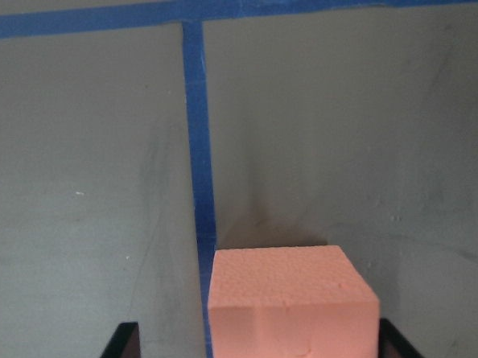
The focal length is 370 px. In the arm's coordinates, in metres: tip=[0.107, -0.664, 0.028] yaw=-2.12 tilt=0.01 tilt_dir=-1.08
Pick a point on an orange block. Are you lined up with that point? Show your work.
Orange block: pixel (290, 314)
Going straight down, the gripper lands at: (250, 328)
Error right in the image ≈ 0.011 m
Error up in the image ≈ 0.020 m
Image right, in the arm's axes = (cos(yaw), sin(yaw)) = (cos(-2.12), sin(-2.12)) = (-0.522, -0.853)
Image up, in the arm's axes = (-sin(yaw), cos(yaw)) = (0.853, -0.522)
Move = error right × image right + error up × image up = 0.011 × (-0.522, -0.853) + 0.020 × (0.853, -0.522) = (0.011, -0.020) m
New position = tip + move = (0.107, -0.664) + (0.011, -0.020) = (0.118, -0.684) m
Length of the move = √(0.011² + (-0.020)²) = 0.023 m
Lined up (within 0.02 m)? 0.023 ≥ 0.02, so no
